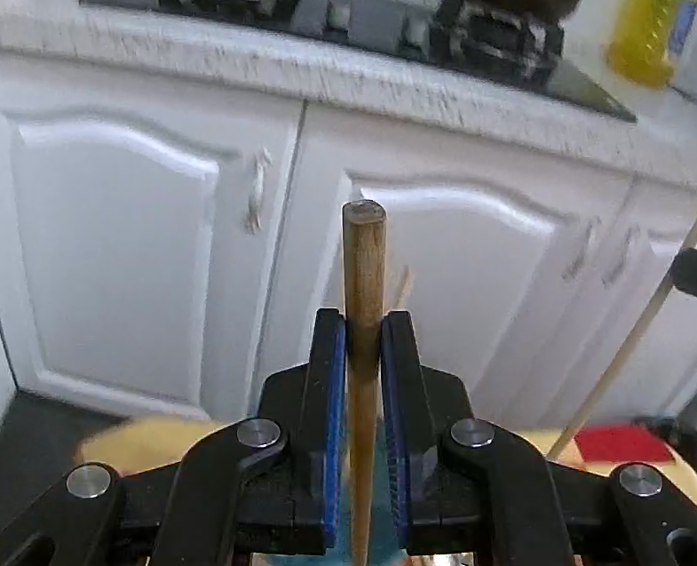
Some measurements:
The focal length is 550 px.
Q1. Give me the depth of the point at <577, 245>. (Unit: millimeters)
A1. 722 mm.

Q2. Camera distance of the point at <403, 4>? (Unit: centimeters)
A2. 93.5 cm.

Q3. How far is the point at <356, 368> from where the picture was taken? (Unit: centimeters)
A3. 12.2 cm.

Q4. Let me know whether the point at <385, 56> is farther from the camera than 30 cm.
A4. Yes.

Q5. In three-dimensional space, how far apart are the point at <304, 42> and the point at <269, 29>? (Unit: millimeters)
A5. 46 mm.

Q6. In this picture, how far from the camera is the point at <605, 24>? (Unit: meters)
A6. 1.039 m.

